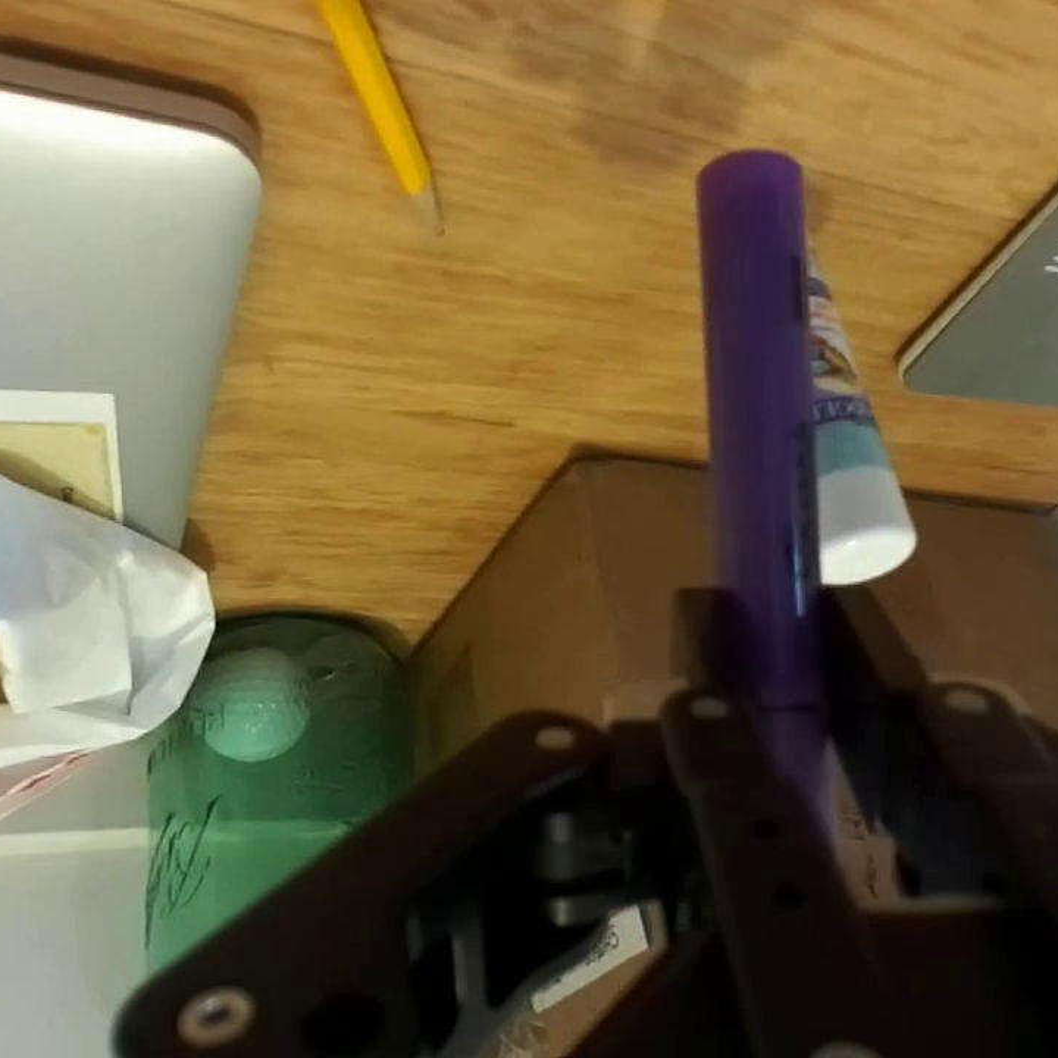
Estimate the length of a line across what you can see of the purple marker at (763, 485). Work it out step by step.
Real size: about 1.6 cm
Endpoints: (711, 488), (814, 484)
Size in pixels = sqrt((814 - 711)^2 + (488 - 484)^2) = 103 px
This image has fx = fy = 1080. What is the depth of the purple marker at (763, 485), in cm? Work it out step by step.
Distance from the camera = focal length * real size / size in pixels = 1080 * 1.6 / 103 = 16.8 cm
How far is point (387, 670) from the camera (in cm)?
41.6
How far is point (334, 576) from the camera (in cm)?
37.7
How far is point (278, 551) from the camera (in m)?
0.357
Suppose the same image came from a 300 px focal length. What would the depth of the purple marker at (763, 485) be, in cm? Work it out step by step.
Distance from the camera = focal length * real size / size in pixels = 300 * 1.6 / 103 = 4.7 cm
